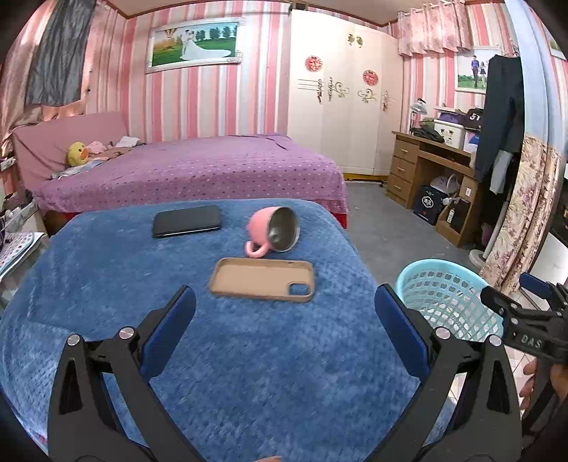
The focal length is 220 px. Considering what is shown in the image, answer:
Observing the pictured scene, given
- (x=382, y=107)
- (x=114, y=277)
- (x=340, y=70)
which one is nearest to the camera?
(x=114, y=277)

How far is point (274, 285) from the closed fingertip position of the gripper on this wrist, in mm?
185

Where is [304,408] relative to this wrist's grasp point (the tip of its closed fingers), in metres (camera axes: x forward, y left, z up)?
(0.026, -0.020, -0.141)

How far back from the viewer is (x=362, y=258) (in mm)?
1224

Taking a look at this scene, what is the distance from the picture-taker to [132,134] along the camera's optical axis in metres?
2.35

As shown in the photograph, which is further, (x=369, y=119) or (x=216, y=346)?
(x=369, y=119)

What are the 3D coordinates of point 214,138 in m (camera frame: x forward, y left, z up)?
(2.129, 0.741, 0.929)

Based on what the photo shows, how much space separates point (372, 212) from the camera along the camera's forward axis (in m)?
1.84

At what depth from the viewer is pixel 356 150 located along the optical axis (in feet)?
8.27

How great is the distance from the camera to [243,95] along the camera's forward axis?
249.3 centimetres

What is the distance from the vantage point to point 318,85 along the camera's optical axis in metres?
2.08

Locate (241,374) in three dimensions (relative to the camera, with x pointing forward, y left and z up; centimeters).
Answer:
(18.6, 4.3, -15.4)

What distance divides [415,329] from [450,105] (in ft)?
8.84

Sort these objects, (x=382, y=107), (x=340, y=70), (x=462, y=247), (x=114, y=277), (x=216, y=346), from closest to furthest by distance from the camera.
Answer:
(x=216, y=346) < (x=114, y=277) < (x=462, y=247) < (x=340, y=70) < (x=382, y=107)

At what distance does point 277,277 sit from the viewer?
322mm

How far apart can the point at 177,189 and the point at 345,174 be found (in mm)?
2159

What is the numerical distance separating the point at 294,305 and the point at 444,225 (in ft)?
5.93

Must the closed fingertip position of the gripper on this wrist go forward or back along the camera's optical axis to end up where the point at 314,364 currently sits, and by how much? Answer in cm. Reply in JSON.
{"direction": "forward", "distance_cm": 7.1}

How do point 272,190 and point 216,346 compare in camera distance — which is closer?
point 216,346

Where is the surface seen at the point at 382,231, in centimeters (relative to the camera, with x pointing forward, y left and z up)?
(153.9, -74.7, -3.8)

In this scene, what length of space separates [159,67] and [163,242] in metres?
3.04

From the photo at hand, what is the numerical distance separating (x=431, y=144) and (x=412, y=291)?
1.80m

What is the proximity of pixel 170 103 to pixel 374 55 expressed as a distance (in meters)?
2.72

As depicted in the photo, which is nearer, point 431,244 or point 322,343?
point 322,343

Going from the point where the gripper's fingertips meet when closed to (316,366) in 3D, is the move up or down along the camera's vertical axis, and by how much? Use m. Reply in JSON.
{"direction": "down", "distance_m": 0.116}

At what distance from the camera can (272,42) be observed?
7.140 ft

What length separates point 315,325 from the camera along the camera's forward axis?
0.808 ft
